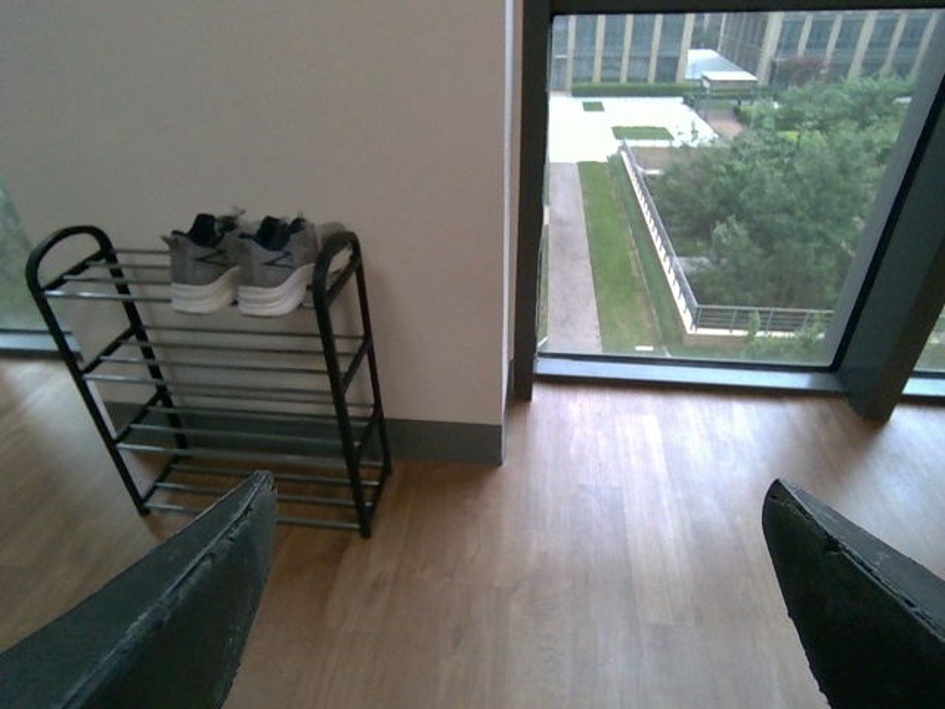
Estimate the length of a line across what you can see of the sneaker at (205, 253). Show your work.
Actual span ≈ 13.8 cm
Endpoints: (200, 214), (213, 311)
Apparent span = √((213 - 200)² + (311 - 214)²) = 98 px
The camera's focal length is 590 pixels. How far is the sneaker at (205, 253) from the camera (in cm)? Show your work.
Depth = focal length × actual span / apparent span = 590 × 13.8 / 98 = 83.1 cm
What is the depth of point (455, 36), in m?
0.768
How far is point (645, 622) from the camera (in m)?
0.945
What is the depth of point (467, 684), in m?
0.866
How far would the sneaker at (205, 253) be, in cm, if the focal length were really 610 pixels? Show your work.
Depth = focal length × actual span / apparent span = 610 × 13.8 / 98 = 85.9 cm
